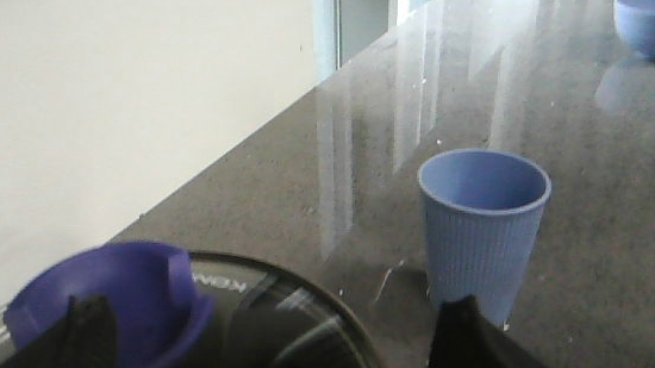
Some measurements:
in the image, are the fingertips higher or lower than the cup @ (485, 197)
Lower

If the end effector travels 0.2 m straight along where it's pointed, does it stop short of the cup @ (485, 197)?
Yes

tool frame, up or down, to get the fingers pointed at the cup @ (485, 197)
Down

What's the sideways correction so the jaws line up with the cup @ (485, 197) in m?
Right 0.154 m

